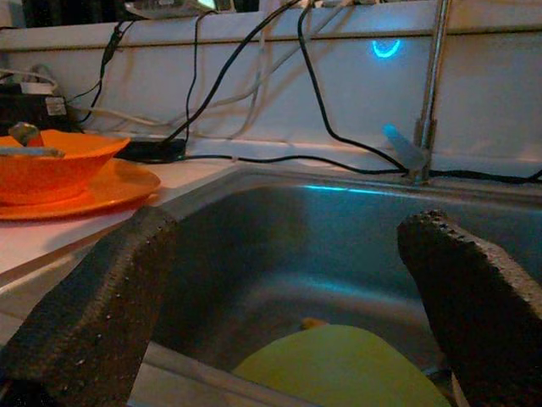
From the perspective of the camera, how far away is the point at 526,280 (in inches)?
2.54

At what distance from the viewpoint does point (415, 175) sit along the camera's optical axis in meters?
0.460

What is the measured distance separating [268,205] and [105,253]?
40.2 centimetres

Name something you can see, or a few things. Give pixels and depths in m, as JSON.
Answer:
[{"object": "green plate", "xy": [340, 364], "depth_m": 0.367}]

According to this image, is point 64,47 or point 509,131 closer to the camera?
point 509,131

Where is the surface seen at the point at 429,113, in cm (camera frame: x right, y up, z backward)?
(20.3, 10.8, -43.9)

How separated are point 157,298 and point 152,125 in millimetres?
606

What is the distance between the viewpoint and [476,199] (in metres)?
0.414

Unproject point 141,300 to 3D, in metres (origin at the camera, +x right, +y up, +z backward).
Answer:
(-0.028, -0.022, -0.073)

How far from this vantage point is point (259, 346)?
1.326ft

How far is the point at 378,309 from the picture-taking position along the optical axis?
453 millimetres

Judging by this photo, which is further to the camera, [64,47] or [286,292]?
[64,47]

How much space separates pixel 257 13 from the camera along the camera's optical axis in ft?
1.653

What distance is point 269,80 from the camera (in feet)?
1.761

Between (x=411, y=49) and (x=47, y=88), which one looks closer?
(x=411, y=49)

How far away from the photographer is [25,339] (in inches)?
2.04

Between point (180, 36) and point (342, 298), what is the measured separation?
48.3cm

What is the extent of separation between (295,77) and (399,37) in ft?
0.504
